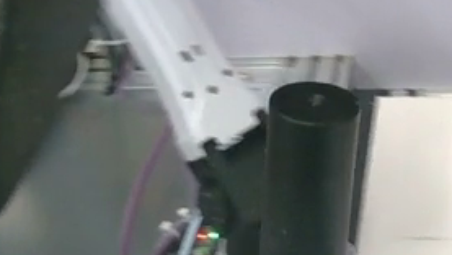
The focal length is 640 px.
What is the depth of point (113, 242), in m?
0.624
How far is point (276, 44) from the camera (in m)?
0.794
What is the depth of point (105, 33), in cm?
79.4
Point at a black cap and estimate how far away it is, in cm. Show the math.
Location: (312, 116)
Edge pixels: (265, 187), (351, 192)
Span in pixels = sqrt((351 - 265)**2 + (192 - 187)**2) = 86 px
True span ~ 1.4 cm
Depth = focal length * true span / span in pixels = 640 * 1.4 / 86 = 10.4 cm
